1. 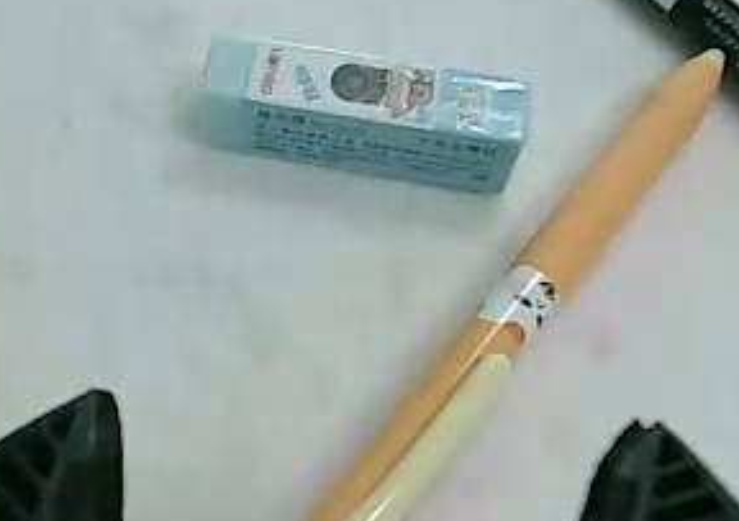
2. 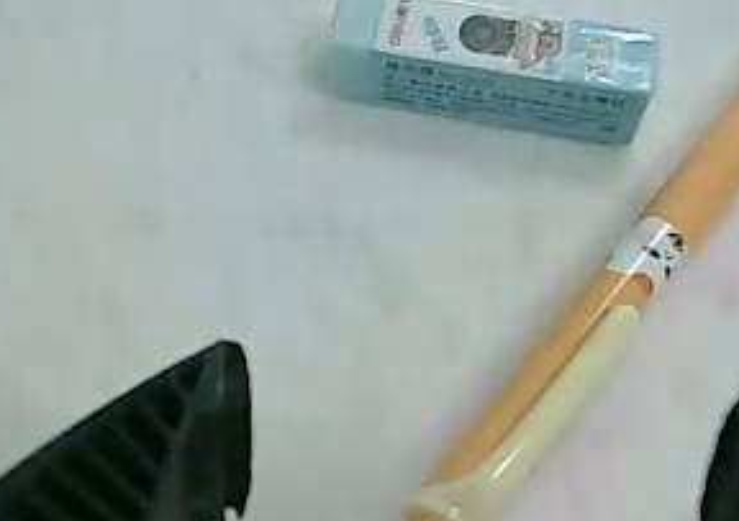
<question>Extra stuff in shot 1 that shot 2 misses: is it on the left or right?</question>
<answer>right</answer>
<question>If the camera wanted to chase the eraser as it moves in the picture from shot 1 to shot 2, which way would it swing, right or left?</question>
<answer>right</answer>
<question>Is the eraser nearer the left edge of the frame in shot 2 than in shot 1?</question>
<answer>no</answer>
